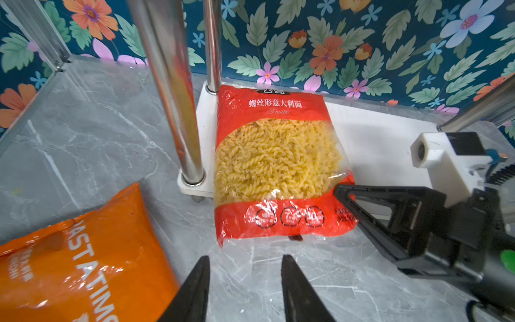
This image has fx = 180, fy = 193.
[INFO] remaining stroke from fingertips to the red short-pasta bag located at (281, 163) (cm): 12.3
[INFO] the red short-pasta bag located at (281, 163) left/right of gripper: right
